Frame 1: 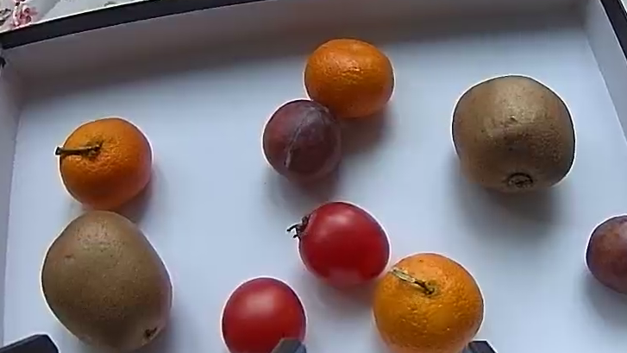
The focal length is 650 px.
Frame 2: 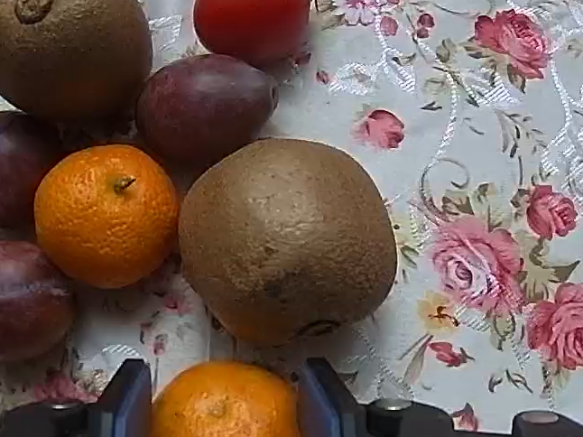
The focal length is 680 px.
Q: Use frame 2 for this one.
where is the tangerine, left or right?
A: Left
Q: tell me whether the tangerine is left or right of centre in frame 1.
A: Right
